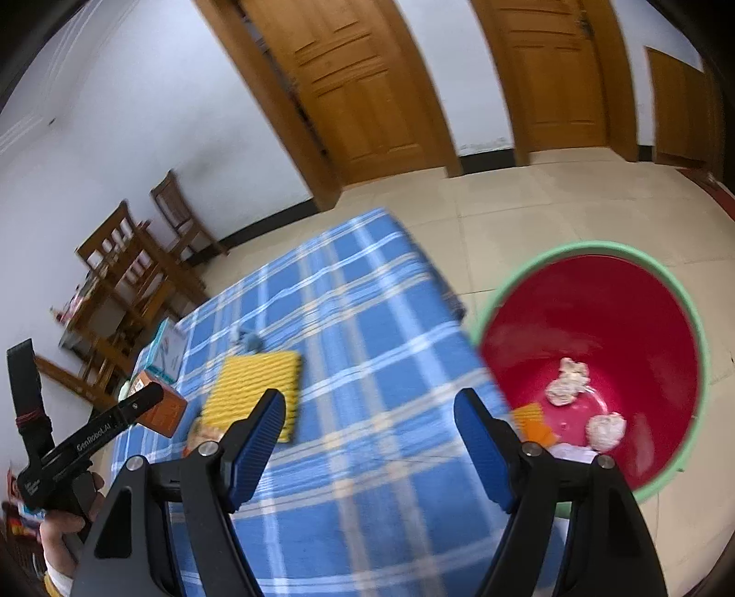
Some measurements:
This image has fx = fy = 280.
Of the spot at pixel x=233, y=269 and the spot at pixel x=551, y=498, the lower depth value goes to the spot at pixel x=551, y=498.
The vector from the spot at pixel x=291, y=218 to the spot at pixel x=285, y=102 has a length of 2.9 feet.
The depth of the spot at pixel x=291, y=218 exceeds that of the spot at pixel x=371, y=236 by 5.2 feet.
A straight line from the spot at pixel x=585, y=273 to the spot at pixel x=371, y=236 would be 0.8 feet long.
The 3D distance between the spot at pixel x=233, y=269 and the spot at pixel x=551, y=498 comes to 7.2 feet.
